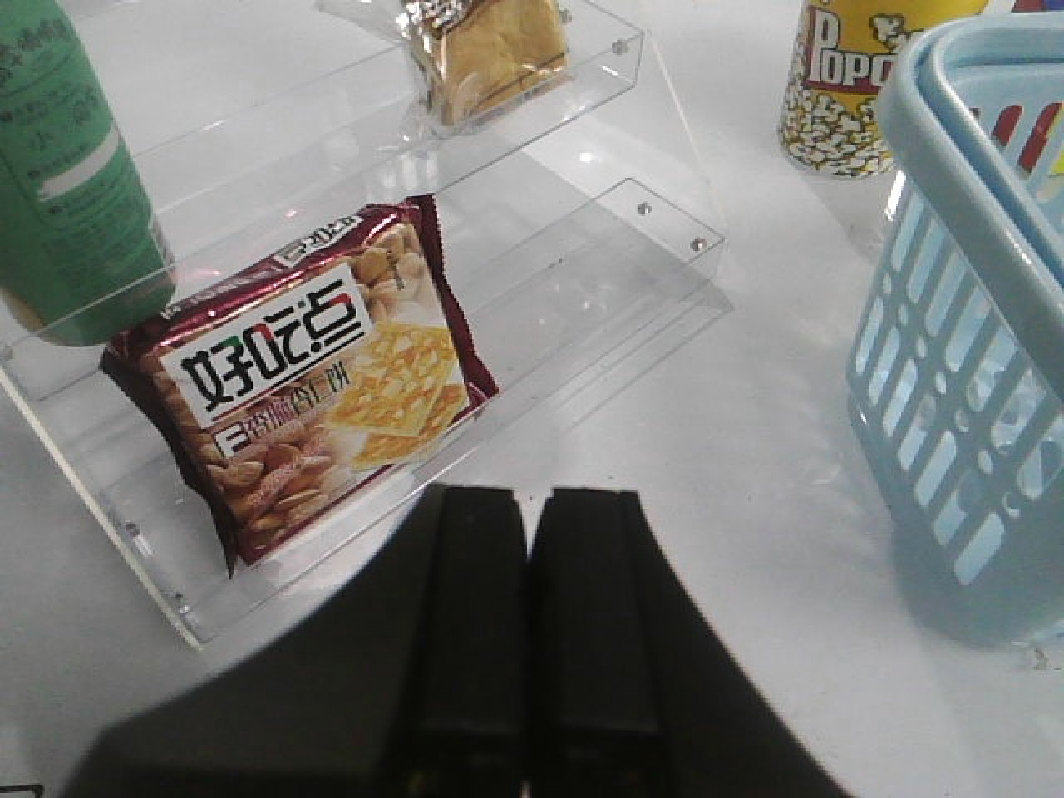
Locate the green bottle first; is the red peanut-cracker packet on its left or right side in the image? Right
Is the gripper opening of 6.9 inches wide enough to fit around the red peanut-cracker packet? Yes
